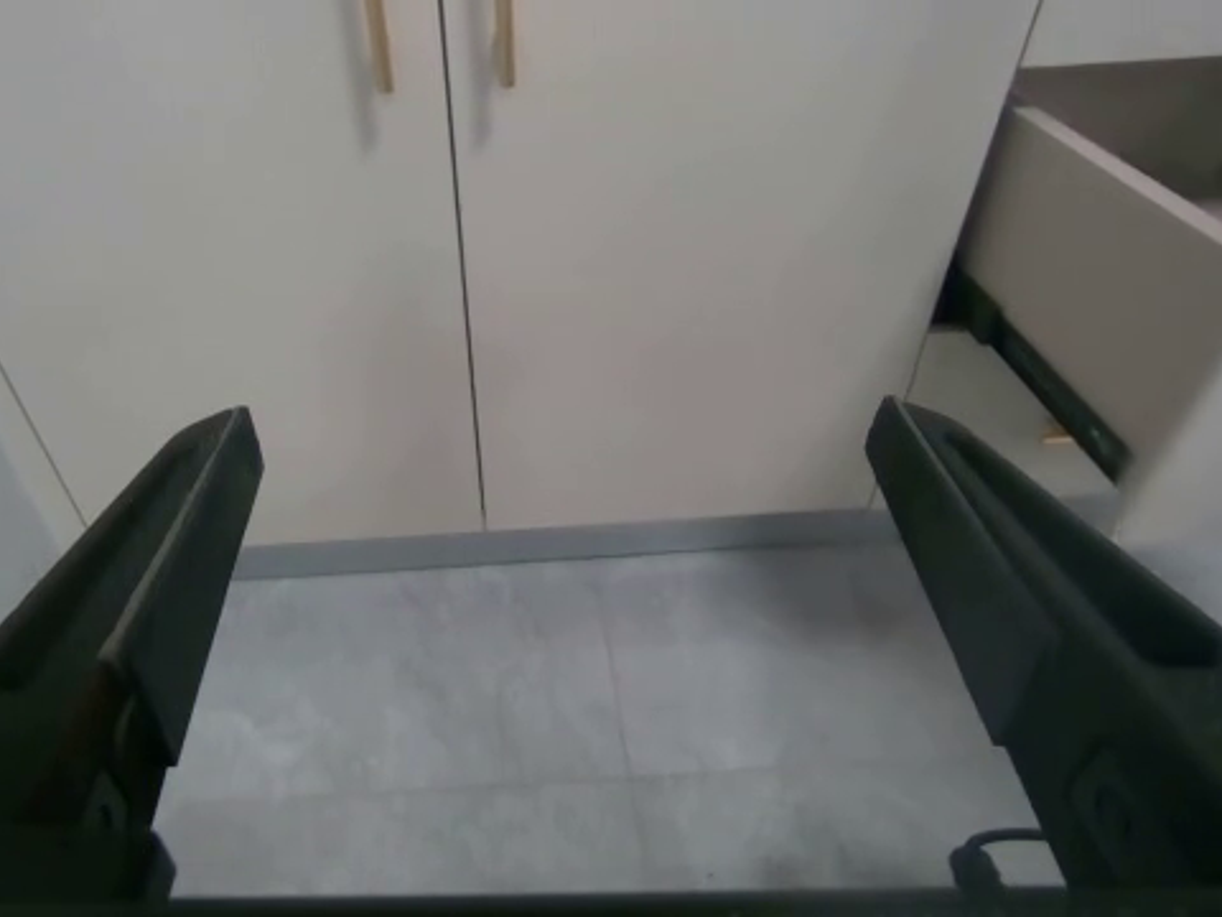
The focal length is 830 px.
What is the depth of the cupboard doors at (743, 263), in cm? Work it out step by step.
True span ≈ 40.9 cm
Edge pixels: (464, 263), (945, 263)
Apparent span = 945 − 464 = 481 px
Depth = focal length × true span ÷ apparent span = 830 × 40.9 ÷ 481 = 70.6 cm
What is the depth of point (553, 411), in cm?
78.9
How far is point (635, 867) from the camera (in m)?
0.74
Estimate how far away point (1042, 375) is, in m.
0.62
